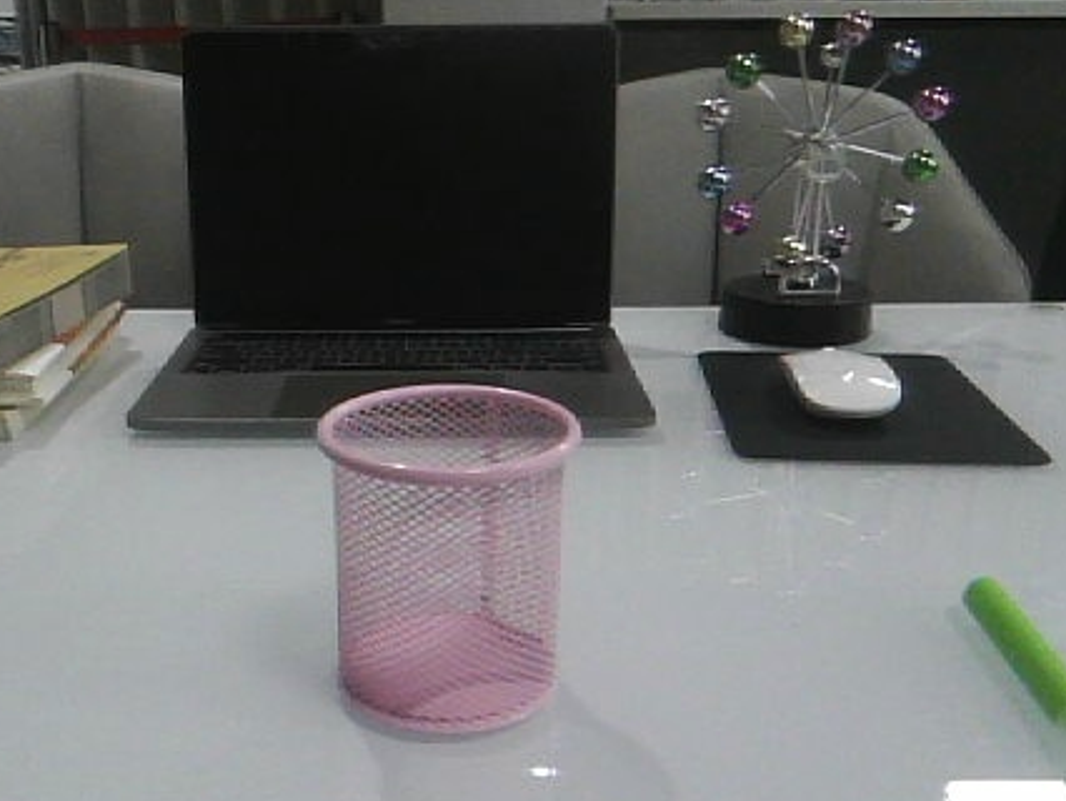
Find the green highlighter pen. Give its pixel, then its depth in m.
(1059, 687), 0.415 m
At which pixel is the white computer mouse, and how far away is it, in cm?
(829, 384), 70.5 cm
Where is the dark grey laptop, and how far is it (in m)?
(374, 206), 0.869 m
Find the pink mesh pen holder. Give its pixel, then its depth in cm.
(451, 499), 38.5 cm
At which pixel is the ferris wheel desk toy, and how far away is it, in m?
(817, 128), 0.856 m
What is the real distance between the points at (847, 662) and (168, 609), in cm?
27.2
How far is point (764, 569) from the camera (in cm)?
54.2
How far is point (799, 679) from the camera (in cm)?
45.7
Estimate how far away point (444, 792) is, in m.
0.398
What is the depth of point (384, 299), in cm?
88.2
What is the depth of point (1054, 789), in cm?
39.5
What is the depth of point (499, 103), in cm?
85.3
